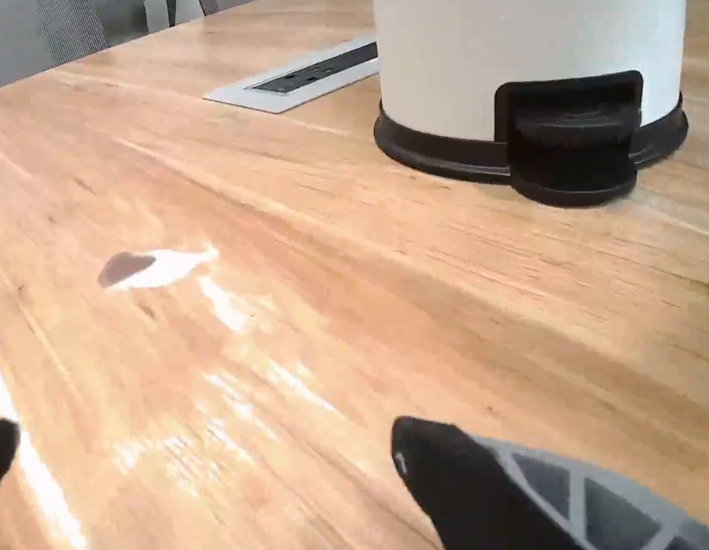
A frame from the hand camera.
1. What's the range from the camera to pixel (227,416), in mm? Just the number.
190
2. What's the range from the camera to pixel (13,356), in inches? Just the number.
8.8
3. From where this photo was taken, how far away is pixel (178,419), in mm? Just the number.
190
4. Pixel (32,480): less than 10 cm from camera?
nope
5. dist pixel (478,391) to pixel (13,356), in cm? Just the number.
18.7
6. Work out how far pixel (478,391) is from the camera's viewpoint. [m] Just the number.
0.194
